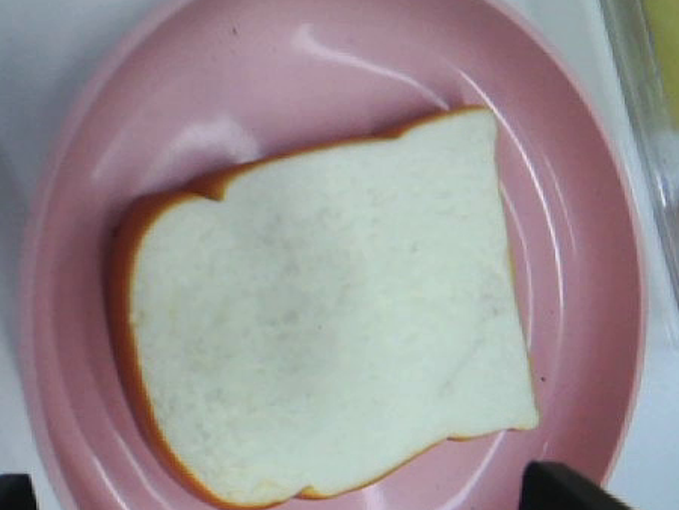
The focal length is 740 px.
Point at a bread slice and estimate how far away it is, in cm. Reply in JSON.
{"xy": [316, 326], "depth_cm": 20.8}
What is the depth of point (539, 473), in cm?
11.3
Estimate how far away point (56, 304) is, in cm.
19.4
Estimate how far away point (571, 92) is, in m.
0.237
